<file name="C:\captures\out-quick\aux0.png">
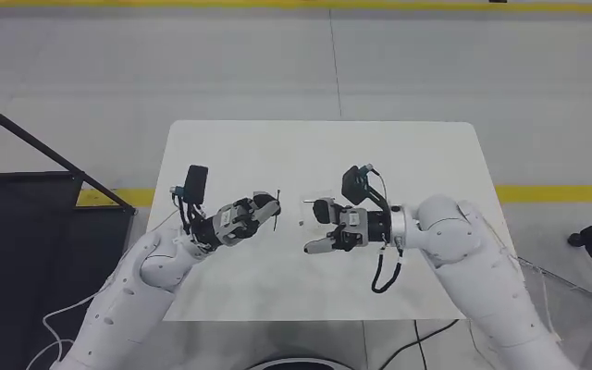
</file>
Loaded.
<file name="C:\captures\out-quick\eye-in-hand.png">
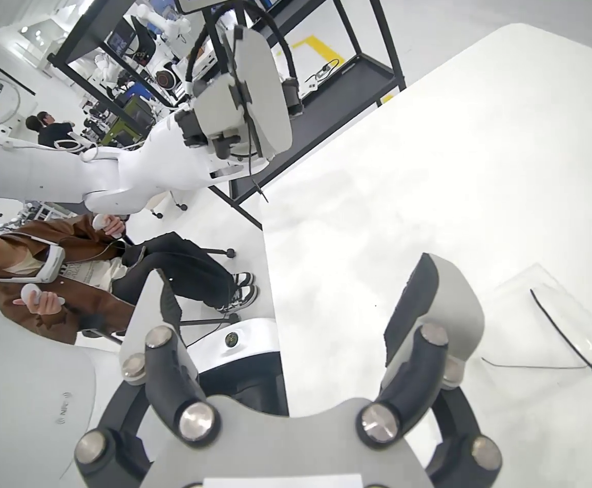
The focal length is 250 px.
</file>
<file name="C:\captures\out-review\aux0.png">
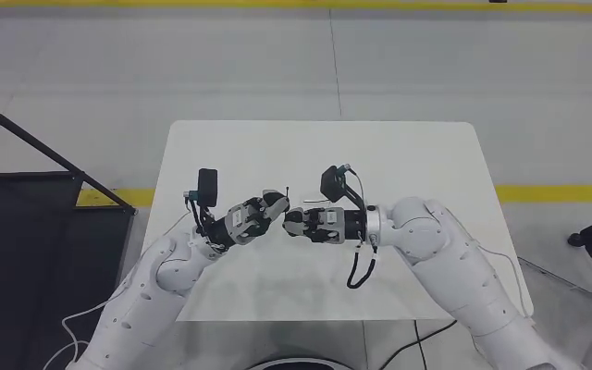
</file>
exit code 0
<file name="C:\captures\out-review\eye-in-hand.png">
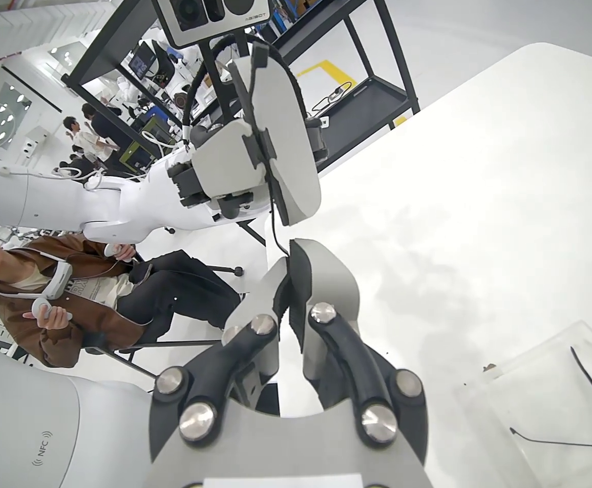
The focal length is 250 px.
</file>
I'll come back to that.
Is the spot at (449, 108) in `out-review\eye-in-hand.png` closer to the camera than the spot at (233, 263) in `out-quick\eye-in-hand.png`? Yep
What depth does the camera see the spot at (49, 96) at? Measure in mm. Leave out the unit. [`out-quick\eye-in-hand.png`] 2738
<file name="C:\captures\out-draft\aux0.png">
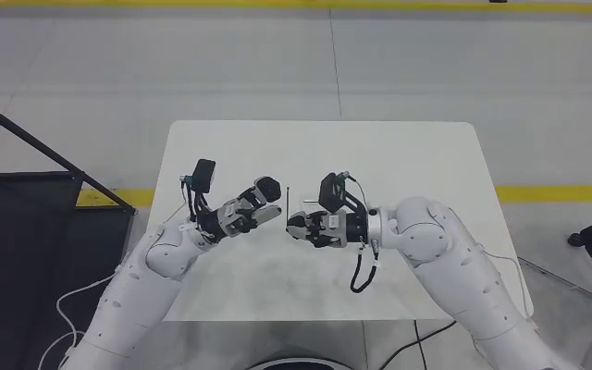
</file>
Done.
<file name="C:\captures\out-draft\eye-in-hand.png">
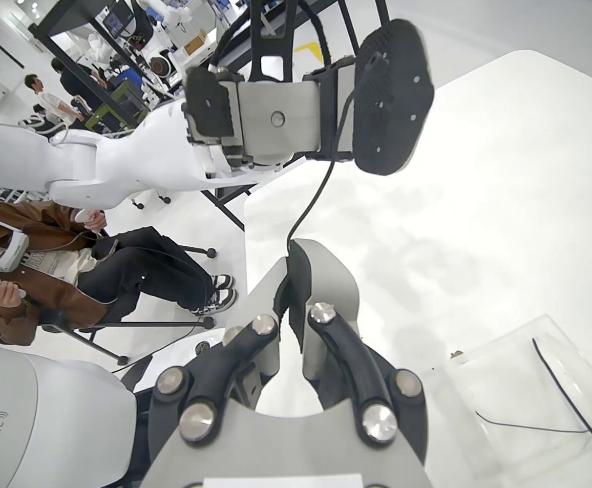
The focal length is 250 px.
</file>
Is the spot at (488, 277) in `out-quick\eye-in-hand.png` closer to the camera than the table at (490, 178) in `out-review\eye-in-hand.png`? Yep
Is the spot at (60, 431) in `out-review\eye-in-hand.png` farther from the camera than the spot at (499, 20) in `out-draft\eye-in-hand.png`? Nope
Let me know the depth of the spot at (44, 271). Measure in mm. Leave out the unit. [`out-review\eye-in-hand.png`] 828
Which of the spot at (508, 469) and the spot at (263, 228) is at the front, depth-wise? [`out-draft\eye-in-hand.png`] spot at (508, 469)
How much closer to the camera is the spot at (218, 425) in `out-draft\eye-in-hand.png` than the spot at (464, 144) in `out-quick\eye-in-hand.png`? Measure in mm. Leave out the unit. 282
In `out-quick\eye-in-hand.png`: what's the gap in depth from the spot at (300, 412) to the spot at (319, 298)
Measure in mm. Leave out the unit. 57
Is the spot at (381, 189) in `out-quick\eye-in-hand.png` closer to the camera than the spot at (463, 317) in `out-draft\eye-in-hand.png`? Nope
